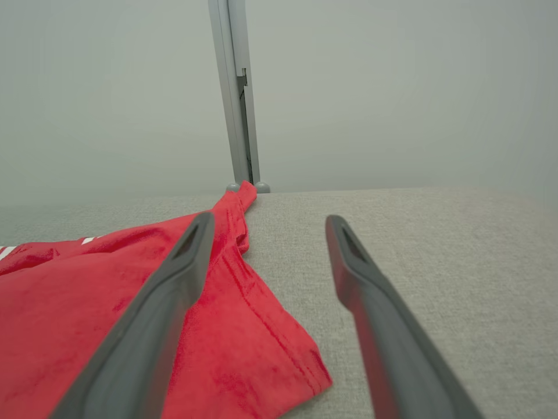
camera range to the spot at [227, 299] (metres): 0.219
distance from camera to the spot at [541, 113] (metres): 0.575
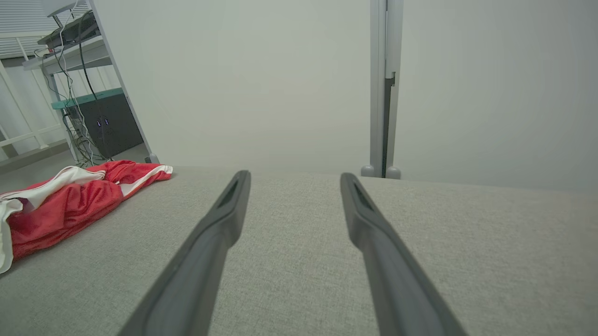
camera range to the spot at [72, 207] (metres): 0.330
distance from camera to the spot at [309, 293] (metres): 0.205
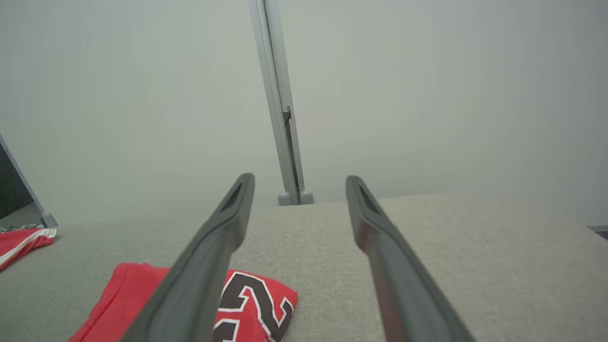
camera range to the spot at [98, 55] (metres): 0.612
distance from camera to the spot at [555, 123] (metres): 0.562
